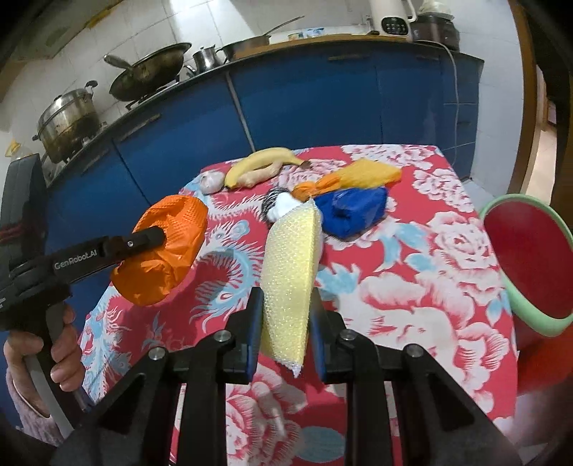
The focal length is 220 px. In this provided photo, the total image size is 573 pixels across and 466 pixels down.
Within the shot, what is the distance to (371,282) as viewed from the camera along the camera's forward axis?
19.1cm

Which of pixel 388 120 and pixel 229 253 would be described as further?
pixel 388 120

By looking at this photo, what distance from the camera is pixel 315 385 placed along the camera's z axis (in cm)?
14.0

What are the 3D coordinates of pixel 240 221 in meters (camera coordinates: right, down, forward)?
(-0.064, -0.024, 0.314)

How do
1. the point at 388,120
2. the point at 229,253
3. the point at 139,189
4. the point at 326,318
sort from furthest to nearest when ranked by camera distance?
the point at 388,120 → the point at 139,189 → the point at 229,253 → the point at 326,318

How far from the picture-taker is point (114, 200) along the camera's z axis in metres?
0.545

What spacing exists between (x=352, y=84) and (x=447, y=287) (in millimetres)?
653

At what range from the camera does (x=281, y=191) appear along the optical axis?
0.884 feet

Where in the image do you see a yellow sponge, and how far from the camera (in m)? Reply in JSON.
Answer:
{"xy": [292, 265], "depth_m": 0.105}

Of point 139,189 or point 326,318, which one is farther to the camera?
point 139,189

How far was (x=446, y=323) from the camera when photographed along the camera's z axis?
0.139 meters

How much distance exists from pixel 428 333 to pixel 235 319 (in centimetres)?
15.5

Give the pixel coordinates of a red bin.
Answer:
(526, 262)

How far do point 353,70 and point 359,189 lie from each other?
0.549 m

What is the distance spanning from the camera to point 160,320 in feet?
0.717

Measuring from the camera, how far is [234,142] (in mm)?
587

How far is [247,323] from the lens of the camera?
0.279ft

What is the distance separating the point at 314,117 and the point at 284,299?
639mm

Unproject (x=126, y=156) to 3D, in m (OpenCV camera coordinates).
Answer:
(-0.469, -0.241, 0.496)
